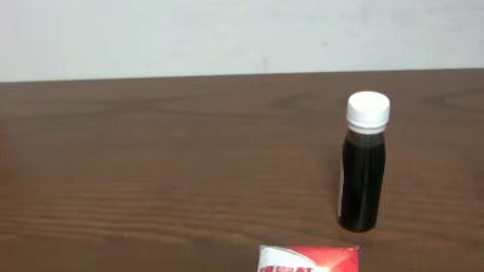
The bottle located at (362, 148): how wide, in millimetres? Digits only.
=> 32
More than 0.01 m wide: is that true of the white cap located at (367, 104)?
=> yep
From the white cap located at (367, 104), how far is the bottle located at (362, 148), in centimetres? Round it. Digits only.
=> 3
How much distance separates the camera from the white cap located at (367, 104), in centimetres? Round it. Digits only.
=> 27
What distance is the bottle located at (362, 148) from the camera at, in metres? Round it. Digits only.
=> 0.29
